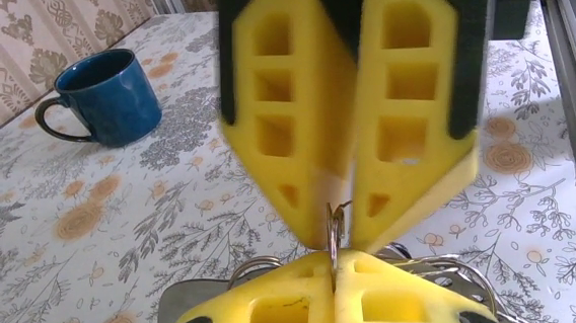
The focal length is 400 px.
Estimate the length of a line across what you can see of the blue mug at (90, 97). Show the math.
Actual size ≈ 10.8 cm
Edge pixels: (74, 64), (115, 147)
Size in pixels = √((115 - 74)² + (147 - 64)²) = 93 px
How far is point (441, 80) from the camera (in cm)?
8.1
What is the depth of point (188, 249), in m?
0.326
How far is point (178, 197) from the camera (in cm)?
37.6
